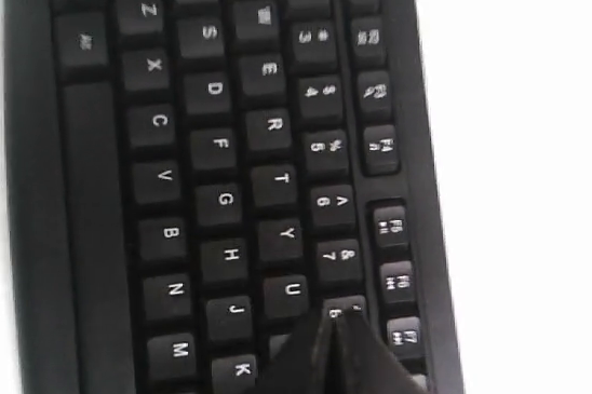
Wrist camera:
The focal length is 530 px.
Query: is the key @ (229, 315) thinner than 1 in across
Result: Yes.
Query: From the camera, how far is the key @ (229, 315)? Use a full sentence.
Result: The z-distance from the camera to the key @ (229, 315) is 17.0 cm.
